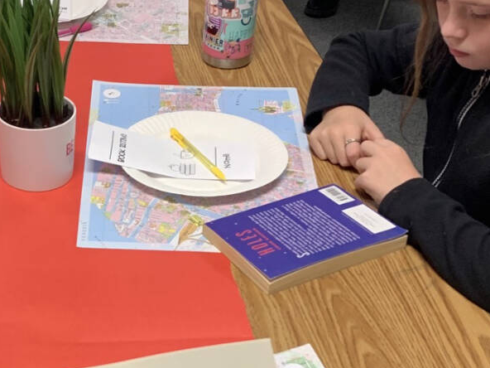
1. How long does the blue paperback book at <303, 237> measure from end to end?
0.17m
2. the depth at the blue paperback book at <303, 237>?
1.21m
